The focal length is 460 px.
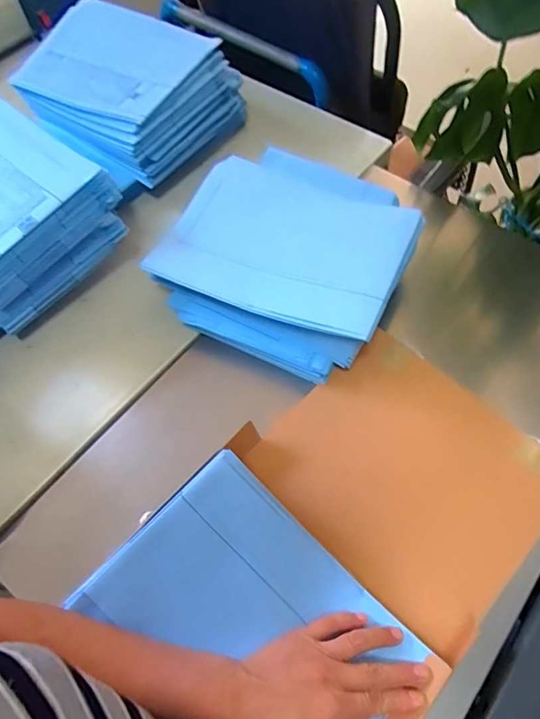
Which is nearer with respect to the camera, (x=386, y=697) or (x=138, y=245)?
(x=386, y=697)

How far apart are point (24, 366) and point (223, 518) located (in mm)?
378

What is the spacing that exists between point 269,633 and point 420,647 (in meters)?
0.14

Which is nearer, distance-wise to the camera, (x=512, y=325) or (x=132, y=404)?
(x=132, y=404)

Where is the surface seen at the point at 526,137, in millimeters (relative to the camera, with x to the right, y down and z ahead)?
(446, -382, 816)

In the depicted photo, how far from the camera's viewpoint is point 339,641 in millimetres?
392

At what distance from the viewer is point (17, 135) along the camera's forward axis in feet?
2.26

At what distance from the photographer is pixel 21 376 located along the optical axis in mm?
631

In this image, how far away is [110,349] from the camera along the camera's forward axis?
0.62 metres

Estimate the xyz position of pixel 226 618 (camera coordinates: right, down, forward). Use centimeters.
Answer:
(-4.0, 24.3, 40.7)

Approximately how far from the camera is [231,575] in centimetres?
42.3

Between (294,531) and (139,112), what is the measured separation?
24.51 inches

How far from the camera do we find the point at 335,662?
0.37 meters

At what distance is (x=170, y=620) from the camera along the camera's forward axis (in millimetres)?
402

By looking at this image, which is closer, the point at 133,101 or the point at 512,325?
the point at 133,101

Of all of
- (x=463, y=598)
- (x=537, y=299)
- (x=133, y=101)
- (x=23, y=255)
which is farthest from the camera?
(x=537, y=299)

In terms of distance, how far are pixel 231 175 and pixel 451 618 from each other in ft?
2.01

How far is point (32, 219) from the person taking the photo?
1.842ft

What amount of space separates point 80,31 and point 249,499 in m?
0.80

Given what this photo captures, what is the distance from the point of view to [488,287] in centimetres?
99.3

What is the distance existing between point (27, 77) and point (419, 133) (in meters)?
0.64

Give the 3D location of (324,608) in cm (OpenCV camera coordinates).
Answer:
(5.3, 24.0, 41.7)

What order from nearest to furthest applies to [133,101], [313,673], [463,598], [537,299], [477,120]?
[313,673]
[463,598]
[133,101]
[477,120]
[537,299]
